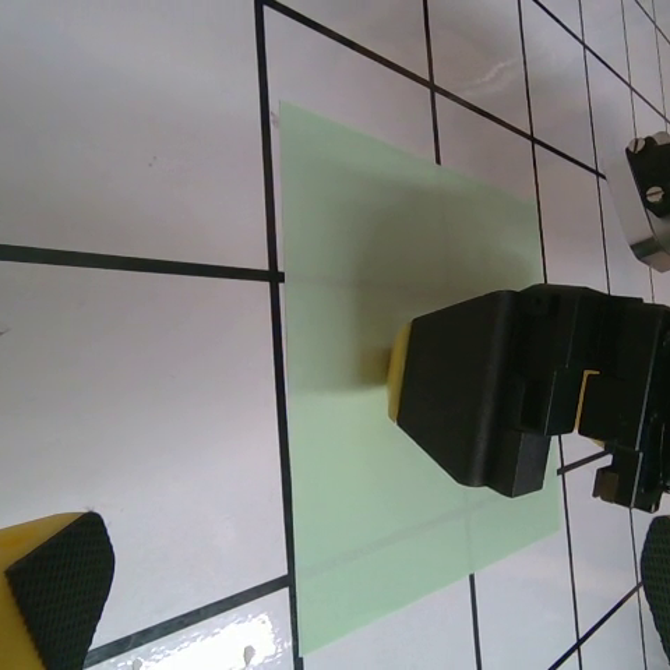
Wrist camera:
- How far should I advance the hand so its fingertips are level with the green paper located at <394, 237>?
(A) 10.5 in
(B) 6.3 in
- (B)
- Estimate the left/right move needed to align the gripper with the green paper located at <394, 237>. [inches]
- Right 0.3 in
